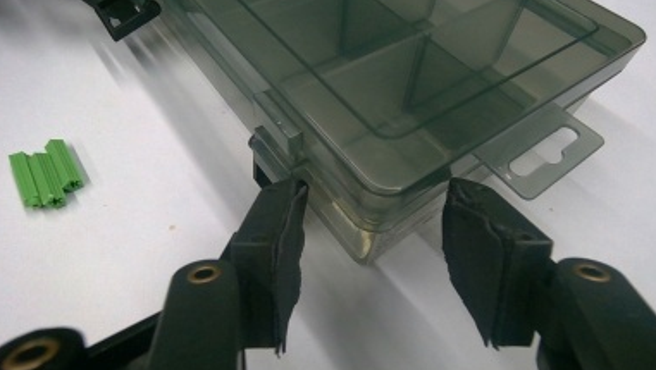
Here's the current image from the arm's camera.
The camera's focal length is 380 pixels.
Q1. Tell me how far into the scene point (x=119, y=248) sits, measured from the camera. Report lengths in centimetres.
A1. I'd say 13.0 centimetres.

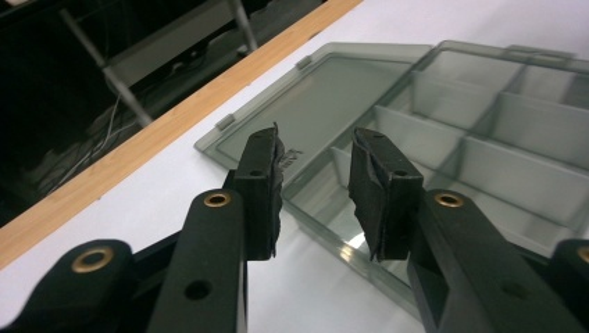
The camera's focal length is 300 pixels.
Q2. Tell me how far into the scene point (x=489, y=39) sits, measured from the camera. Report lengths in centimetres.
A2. I'd say 30.4 centimetres.

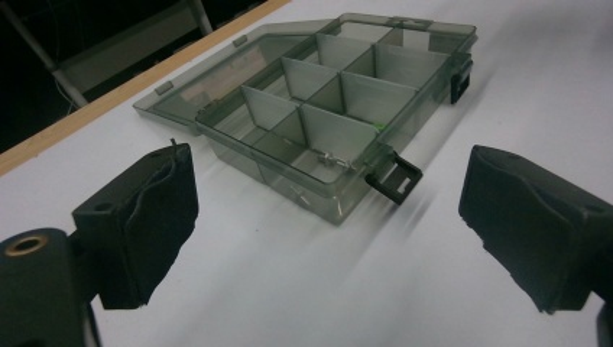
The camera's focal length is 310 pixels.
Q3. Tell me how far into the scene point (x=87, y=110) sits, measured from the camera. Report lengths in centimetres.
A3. I'd say 40.9 centimetres.

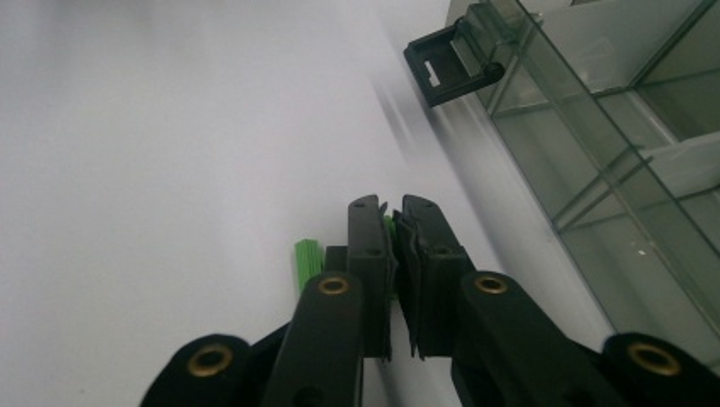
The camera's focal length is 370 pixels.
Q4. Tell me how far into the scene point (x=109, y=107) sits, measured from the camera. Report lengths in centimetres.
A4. I'd say 13.9 centimetres.

